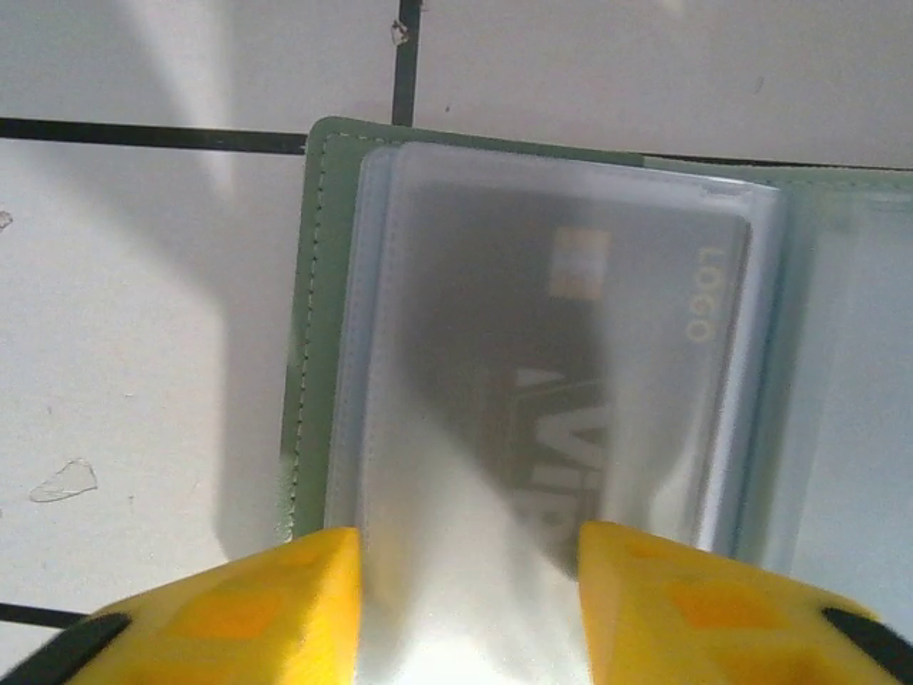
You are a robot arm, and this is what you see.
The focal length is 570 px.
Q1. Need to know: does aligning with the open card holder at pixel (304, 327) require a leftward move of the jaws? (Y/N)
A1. Y

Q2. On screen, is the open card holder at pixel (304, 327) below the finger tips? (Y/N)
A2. N.

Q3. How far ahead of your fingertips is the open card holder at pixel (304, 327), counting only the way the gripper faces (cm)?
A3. 2.9 centimeters from the fingertips.

